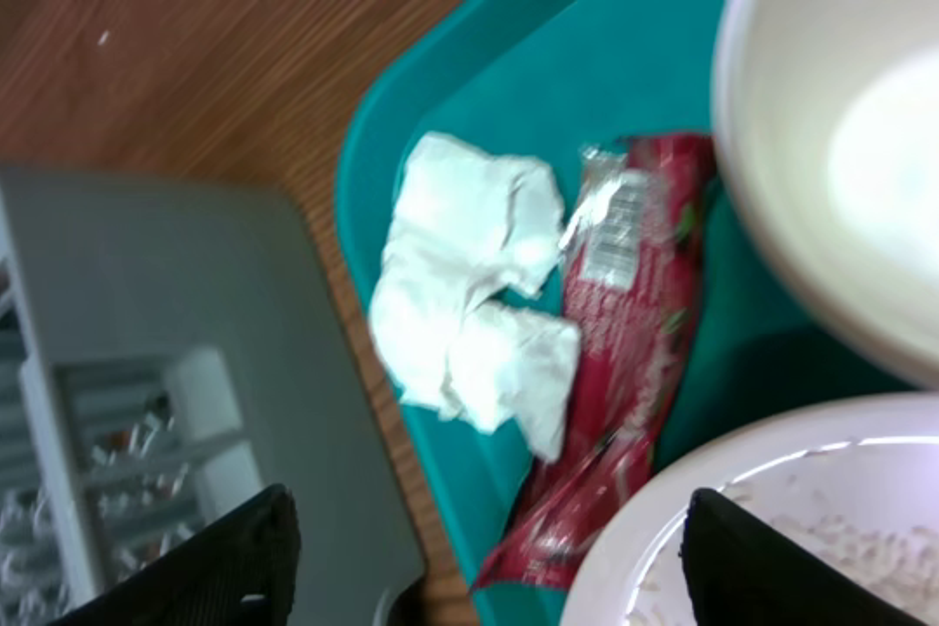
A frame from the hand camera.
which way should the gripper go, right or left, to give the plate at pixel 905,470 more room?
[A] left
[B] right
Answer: A
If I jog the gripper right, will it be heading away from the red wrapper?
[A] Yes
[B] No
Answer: B
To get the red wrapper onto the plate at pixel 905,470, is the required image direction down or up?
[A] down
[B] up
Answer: A
